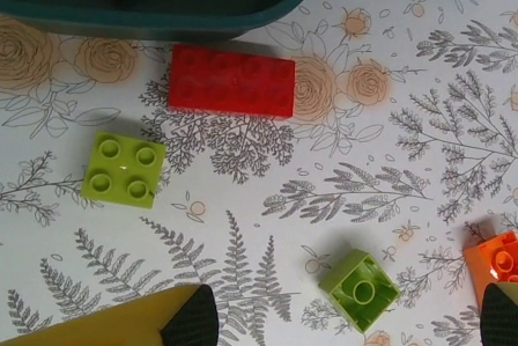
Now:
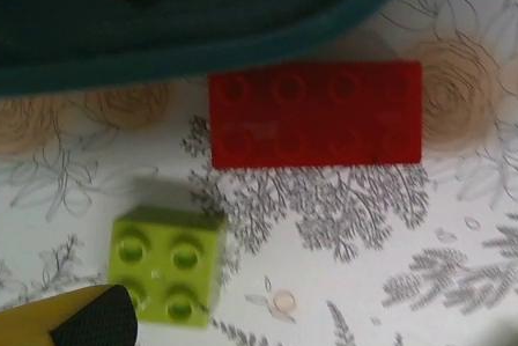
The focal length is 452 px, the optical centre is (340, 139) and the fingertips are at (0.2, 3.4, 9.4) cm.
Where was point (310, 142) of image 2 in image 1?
[232, 98]
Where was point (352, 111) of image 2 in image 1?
[257, 82]
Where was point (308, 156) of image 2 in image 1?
[230, 105]
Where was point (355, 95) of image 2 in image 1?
[259, 75]
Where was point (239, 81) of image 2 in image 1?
[193, 54]
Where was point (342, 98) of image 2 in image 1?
[252, 75]
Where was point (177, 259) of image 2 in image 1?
[140, 158]
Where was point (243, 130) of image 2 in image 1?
[192, 84]
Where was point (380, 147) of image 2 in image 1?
[271, 105]
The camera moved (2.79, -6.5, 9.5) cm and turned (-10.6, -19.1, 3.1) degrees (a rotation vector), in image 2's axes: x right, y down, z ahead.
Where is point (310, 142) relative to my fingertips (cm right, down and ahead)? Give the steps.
Match in image 1: (232, 98)
Lens distortion: small
Corrected for the turn = (232, 98) rotated by (10.6, 19.1, -3.1) degrees = (380, 15)
Disparity in y = 15 - 142 = -127 px
Pixels from centre = 15 - 139 = -124 px
Depth = (focal length * move down - pixels from centre * move ahead) / disparity = (452 * (-6.5) - (-124) * 9.5) / (-127) = (-2938 - (-1178)) / (-127) = -1760 / (-127) = 13.9 cm
Right of the camera = (x - centre x) * depth / focal length = (310 - 340) * 13.9 / 452 = -0.9 cm
Down from the camera = (y - centre y) * depth / focal length = (142 - 139) * 13.9 / 452 = 0.1 cm
Offset = (right, down, depth) - fingertips = (-0.9, 0.1, 13.9) - (0.2, 3.4, 9.4) = (-1.1, -3.3, 4.5) cm
Is that point where the fingertips would close? no
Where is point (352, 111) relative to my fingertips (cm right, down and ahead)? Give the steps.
Match in image 1: (257, 82)
Lens distortion: small
Corrected for the turn = (257, 82) rotated by (10.6, 19.1, -3.1) degrees = (404, -5)
Disparity in y = -5 - 111 = -116 px
Pixels from centre = -5 - 139 = -144 px
Depth = (focal length * move down - pixels from centre * move ahead) / disparity = (452 * (-6.5) - (-144) * 9.5) / (-116) = (-2938 - (-1368)) / (-116) = -1570 / (-116) = 13.5 cm
Right of the camera = (x - centre x) * depth / focal length = (352 - 340) * 13.5 / 452 = 0.4 cm
Down from the camera = (y - centre y) * depth / focal length = (111 - 139) * 13.5 / 452 = -0.8 cm
Offset = (right, down, depth) - fingertips = (0.4, -0.8, 13.5) - (0.2, 3.4, 9.4) = (0.2, -4.2, 4.1) cm
Is that point where the fingertips would close? no
